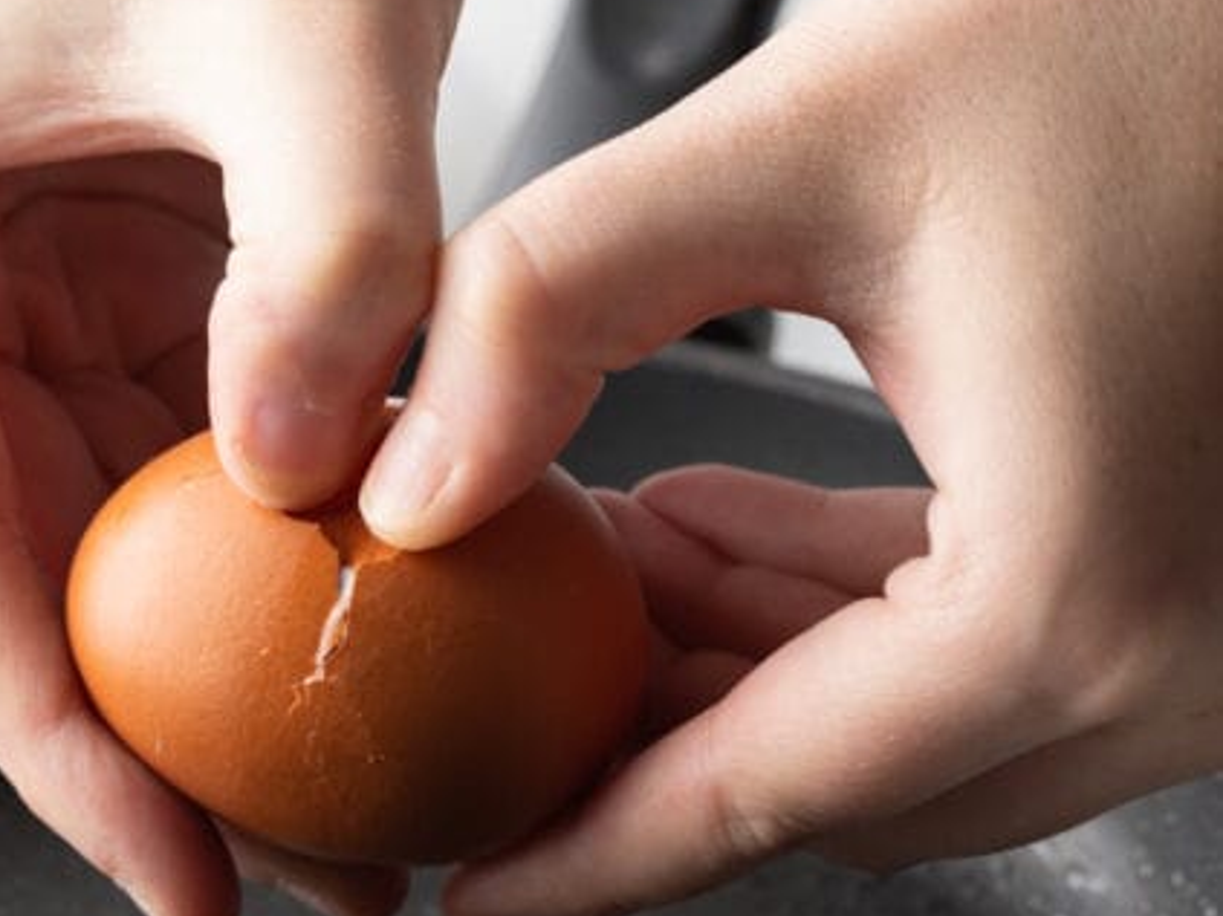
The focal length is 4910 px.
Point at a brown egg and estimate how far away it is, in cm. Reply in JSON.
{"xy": [357, 660], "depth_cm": 44.8}
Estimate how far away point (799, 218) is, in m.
0.41
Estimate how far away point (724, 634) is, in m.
0.50
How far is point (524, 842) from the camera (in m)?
0.47
